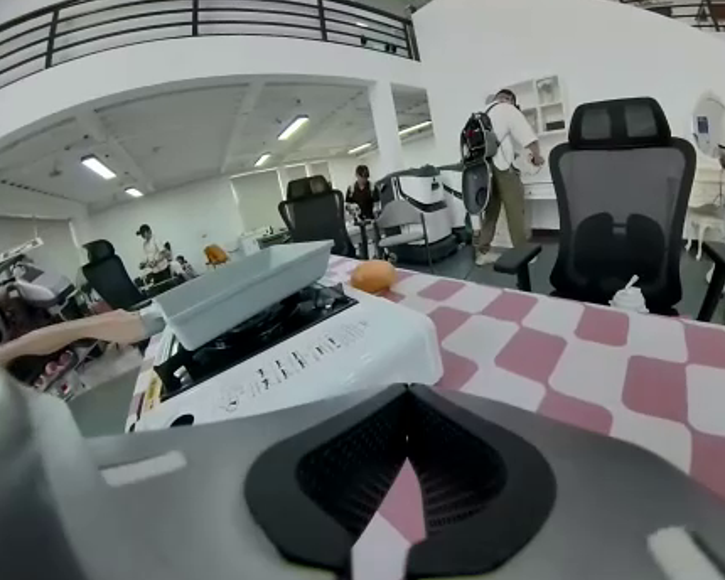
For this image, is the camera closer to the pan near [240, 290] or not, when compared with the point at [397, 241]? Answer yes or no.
Yes
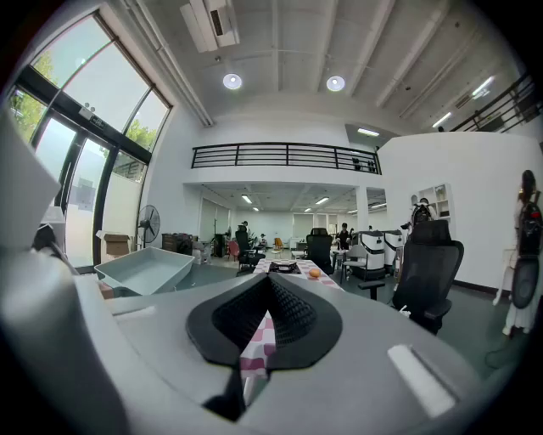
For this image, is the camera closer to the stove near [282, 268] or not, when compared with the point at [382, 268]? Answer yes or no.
Yes
